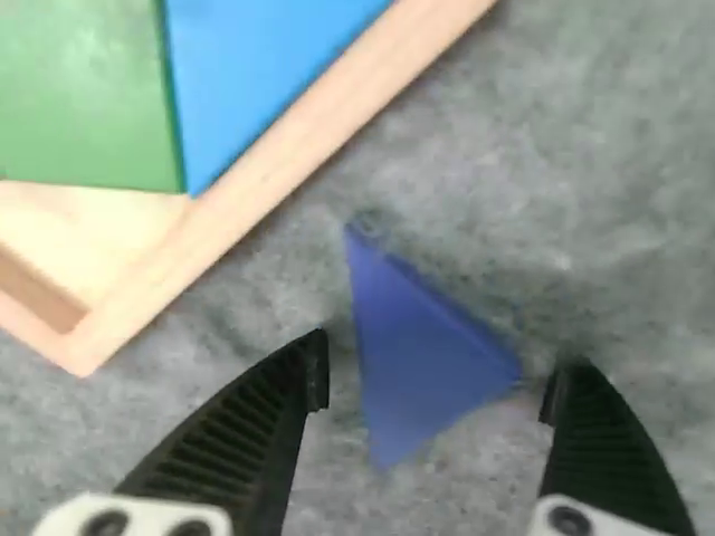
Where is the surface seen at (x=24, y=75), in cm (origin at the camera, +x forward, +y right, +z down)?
(10.5, -6.8, -3.9)

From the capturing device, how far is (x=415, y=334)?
0.416 ft

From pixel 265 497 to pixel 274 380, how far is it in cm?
3.1

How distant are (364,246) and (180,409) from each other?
0.09 m

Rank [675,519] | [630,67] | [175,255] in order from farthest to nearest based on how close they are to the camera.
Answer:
[175,255]
[630,67]
[675,519]

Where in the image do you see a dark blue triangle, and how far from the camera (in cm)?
(422, 355), 12.9 cm

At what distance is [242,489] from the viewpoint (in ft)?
0.27

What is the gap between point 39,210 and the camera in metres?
0.13

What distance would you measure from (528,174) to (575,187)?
0.01m

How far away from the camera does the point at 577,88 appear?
0.324 feet

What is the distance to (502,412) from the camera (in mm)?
141

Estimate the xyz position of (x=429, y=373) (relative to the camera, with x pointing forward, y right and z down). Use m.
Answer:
(0.132, 0.020, 0.029)

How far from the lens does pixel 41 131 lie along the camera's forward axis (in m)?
0.11

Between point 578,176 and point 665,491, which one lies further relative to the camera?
point 578,176

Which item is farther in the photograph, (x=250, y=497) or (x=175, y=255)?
(x=175, y=255)

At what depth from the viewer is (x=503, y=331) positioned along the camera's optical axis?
0.13 meters

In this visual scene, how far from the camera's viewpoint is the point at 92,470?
0.587ft

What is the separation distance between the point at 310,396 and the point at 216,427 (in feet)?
0.10
